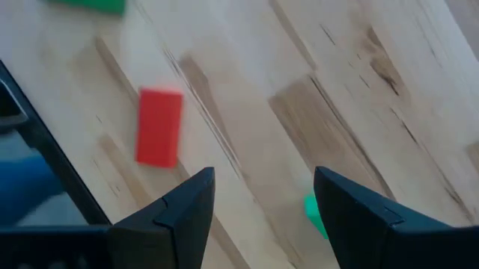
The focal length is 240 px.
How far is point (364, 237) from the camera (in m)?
0.070
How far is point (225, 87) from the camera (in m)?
0.190
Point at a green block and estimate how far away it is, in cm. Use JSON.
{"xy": [313, 215], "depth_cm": 18.7}
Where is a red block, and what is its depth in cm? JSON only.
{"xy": [160, 100], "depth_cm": 18.3}
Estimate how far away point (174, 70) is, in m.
0.193
